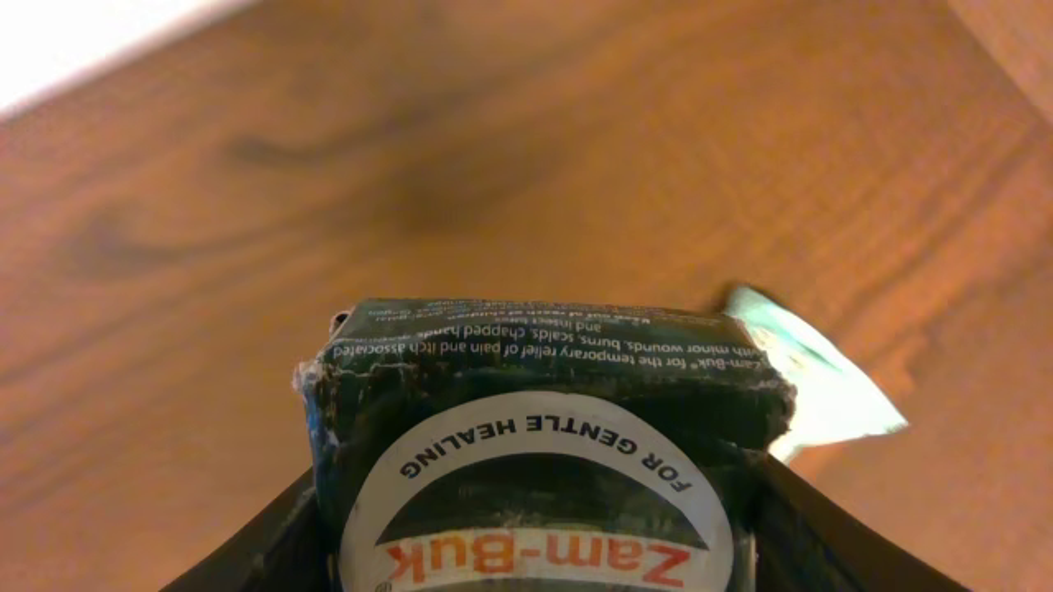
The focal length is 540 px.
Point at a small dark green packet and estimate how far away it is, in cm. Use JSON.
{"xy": [538, 430], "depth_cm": 6.7}
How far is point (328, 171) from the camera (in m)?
0.260
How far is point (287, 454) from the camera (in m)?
0.231
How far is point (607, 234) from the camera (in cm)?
26.9
